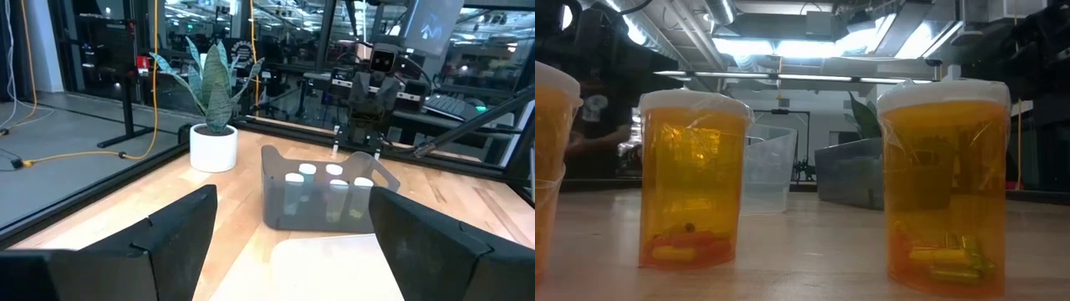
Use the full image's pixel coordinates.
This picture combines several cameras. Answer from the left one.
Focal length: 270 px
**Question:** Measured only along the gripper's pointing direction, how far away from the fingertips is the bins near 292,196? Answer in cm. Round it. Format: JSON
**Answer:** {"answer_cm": 23}

